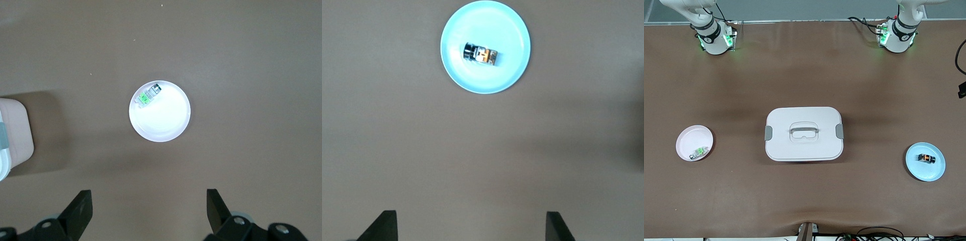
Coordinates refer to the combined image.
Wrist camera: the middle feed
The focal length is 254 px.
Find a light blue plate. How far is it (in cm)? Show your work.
Pixel: (492, 78)
Opposite edges: (452, 14), (517, 79)
Span in the image = sqrt((517 - 452)**2 + (79 - 14)**2) = 92 px
Actual span ~ 18.7 cm
Depth = focal length * actual span / span in the image = 254 * 18.7 / 92 = 51.6 cm
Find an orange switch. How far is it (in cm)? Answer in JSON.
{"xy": [480, 52], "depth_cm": 50.5}
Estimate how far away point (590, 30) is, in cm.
51.6
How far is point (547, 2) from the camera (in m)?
0.510
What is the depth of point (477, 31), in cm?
52.6
